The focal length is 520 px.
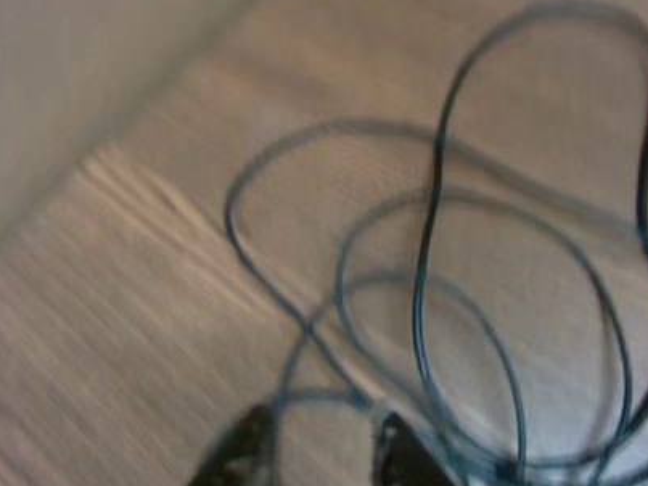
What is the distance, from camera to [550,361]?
10.87 inches

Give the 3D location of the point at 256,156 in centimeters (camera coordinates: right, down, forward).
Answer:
(-4.5, -5.8, 35.2)

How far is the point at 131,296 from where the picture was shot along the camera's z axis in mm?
319

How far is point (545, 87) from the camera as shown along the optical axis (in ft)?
1.150

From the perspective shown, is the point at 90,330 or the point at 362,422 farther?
the point at 90,330

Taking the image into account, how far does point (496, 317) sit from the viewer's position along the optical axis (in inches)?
11.40

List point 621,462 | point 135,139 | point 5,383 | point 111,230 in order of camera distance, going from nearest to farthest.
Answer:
point 621,462
point 5,383
point 111,230
point 135,139

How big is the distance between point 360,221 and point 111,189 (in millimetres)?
170

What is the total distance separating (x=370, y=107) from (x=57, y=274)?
232 millimetres

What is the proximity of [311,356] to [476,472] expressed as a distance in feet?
0.339

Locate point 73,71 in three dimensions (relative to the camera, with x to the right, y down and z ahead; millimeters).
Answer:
(-161, -110, 336)

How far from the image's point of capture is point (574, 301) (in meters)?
0.288

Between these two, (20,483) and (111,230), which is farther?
(111,230)

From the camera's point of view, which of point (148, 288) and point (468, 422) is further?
point (148, 288)

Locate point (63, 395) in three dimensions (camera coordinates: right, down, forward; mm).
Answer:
(-149, 87, 298)

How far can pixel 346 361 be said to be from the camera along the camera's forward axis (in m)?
0.288

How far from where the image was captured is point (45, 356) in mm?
309

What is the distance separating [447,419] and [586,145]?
0.634 ft

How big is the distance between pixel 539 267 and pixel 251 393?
0.583ft

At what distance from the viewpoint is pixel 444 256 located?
30.8 centimetres

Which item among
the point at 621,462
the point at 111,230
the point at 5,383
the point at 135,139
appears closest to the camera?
the point at 621,462

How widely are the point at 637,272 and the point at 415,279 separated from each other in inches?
4.91

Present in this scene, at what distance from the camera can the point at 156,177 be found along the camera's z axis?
0.353 m
